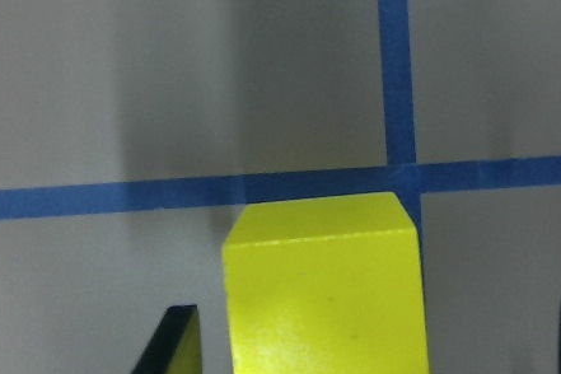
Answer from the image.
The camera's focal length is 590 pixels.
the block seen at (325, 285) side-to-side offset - 0.5 in to the left.
